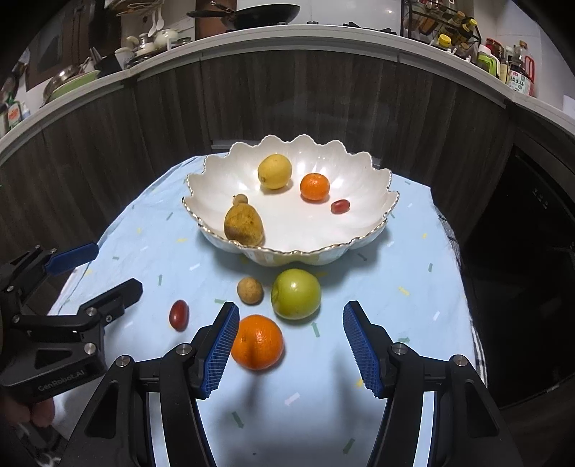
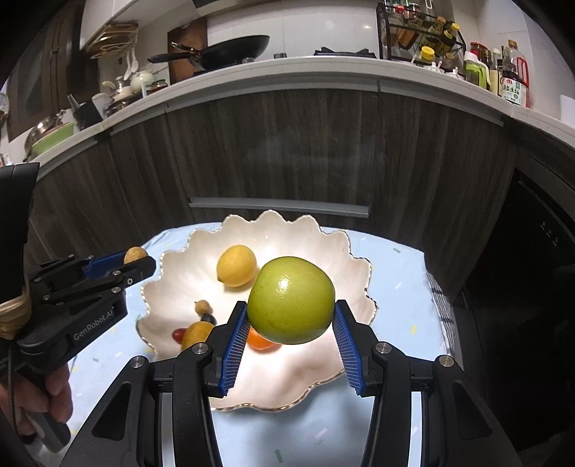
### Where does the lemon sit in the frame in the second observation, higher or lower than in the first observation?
Lower.

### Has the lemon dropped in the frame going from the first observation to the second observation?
Yes.

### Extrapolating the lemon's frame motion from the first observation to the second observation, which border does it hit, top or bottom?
Bottom.

